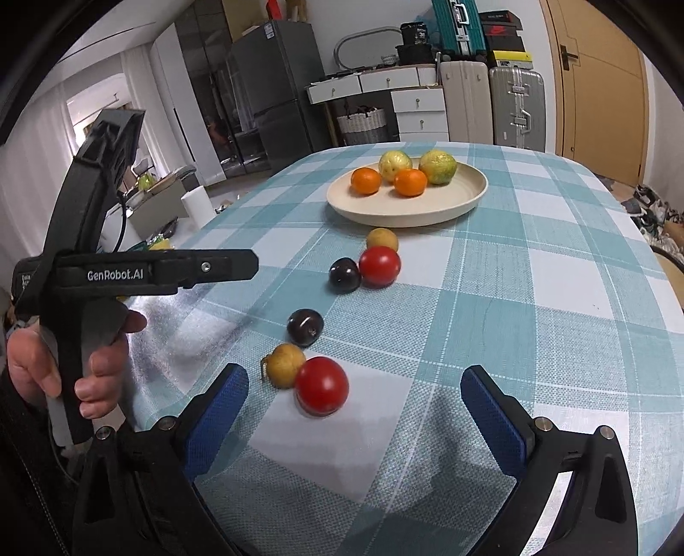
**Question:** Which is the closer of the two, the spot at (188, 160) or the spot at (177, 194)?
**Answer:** The spot at (177, 194)

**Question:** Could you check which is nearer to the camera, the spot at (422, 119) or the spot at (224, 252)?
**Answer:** The spot at (224, 252)

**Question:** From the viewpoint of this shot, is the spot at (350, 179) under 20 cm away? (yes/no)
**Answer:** No

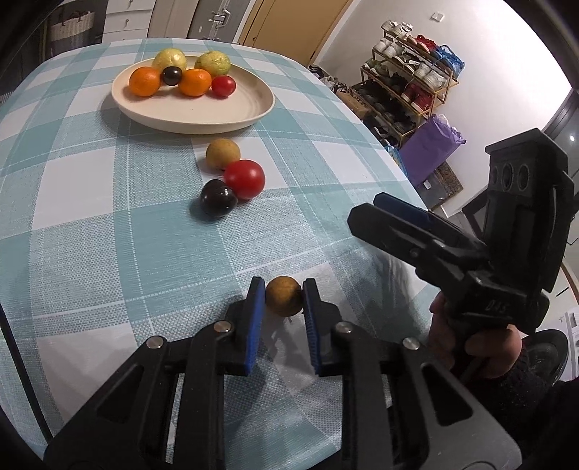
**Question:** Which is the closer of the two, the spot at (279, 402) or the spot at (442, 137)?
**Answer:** The spot at (279, 402)

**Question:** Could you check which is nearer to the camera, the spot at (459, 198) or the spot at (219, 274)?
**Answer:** The spot at (219, 274)

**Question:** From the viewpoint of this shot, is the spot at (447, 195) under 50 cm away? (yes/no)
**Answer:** No

